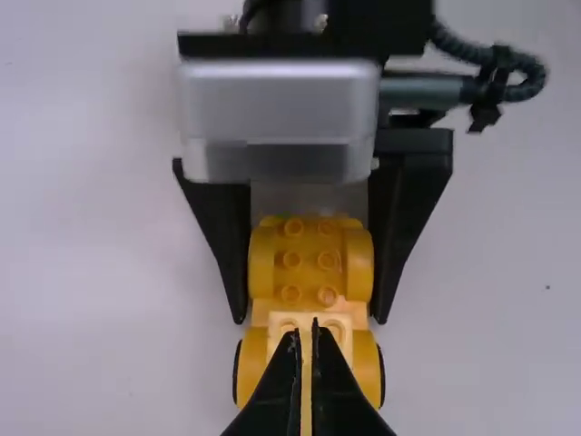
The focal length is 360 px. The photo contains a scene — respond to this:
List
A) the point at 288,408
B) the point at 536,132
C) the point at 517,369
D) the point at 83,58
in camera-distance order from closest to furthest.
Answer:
the point at 288,408 < the point at 517,369 < the point at 536,132 < the point at 83,58

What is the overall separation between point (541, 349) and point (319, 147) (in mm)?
164

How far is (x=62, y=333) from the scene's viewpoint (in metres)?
0.171

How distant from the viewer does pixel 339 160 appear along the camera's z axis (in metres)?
0.079

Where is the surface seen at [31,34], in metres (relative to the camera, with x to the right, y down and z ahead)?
(-0.197, -0.138, 0.259)

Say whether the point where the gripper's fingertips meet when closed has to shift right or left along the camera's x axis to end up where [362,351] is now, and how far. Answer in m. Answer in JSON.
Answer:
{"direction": "right", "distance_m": 0.025}

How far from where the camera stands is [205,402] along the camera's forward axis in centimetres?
15.9

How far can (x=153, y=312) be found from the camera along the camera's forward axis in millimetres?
175

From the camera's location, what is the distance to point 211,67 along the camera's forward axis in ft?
0.236

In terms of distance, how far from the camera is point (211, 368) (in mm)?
165

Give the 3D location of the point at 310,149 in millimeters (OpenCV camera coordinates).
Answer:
(3, -16, 77)

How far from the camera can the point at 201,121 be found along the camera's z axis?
0.250 feet

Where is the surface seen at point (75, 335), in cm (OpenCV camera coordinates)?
(-10.8, 5.6, 17.1)

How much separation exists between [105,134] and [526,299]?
25.8 centimetres

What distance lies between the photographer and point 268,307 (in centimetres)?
15.5

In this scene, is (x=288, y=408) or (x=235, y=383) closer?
(x=288, y=408)

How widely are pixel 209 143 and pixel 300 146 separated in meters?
0.021

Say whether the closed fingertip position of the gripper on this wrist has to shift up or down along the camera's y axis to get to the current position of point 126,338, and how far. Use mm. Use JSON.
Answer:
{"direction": "down", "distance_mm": 22}

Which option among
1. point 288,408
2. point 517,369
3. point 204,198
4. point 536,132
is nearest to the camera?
point 288,408

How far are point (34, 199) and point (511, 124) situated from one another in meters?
0.293

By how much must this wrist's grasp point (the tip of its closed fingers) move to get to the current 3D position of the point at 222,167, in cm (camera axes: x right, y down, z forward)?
(-1.8, -4.7, -1.2)

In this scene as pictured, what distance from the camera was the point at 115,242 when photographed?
0.191m

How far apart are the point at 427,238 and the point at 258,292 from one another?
97 millimetres

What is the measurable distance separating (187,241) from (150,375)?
0.068 meters

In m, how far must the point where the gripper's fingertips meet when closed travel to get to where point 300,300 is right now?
0.060

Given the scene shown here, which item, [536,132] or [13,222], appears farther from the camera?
[536,132]
